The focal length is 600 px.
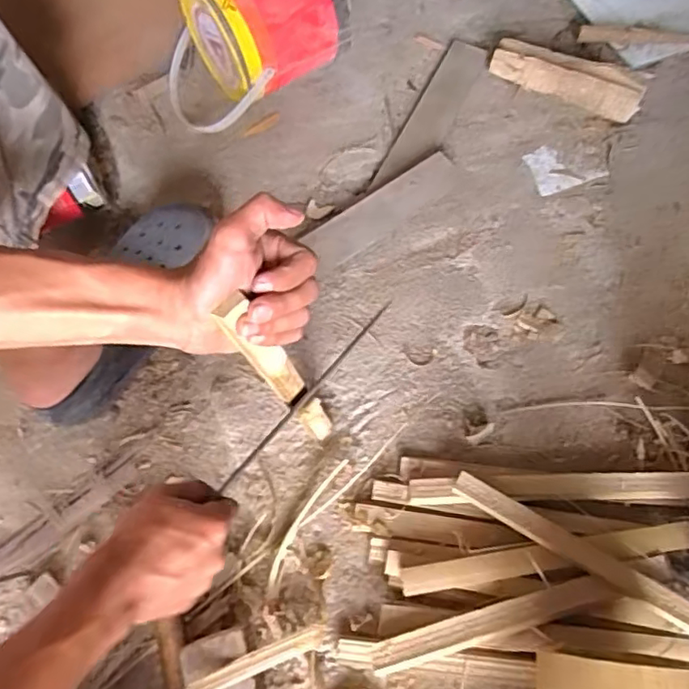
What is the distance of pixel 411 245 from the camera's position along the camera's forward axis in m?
0.698

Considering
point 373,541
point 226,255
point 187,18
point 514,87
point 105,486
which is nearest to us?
point 226,255

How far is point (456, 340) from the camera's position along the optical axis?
65.8 centimetres

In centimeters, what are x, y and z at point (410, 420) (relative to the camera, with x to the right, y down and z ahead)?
(6.9, 7.8, 62.7)

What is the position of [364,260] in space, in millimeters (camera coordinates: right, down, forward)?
(24, -98, 685)

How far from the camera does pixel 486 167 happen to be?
2.457 feet

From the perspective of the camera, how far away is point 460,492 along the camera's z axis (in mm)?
571

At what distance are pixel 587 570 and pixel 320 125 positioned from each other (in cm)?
58.6

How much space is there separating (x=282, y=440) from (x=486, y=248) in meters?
0.326

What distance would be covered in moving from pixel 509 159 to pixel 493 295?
20.5 centimetres

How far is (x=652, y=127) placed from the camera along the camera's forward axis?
0.782 metres

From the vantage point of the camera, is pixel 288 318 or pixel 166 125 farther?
pixel 166 125

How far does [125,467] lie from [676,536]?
0.543 m

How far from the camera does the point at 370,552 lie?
1.866ft

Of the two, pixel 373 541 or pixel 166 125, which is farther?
pixel 166 125

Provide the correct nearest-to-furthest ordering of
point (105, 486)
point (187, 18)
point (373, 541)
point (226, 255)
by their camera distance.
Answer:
point (226, 255)
point (373, 541)
point (105, 486)
point (187, 18)

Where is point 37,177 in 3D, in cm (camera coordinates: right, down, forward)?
(-25.5, -13.9, 49.4)

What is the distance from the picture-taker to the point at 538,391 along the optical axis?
640mm

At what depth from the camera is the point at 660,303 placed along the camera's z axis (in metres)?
0.677

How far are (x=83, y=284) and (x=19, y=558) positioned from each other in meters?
0.391

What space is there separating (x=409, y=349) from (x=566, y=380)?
6.81 inches

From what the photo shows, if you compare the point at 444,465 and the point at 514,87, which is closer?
the point at 444,465

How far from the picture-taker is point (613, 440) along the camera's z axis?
24.24 inches
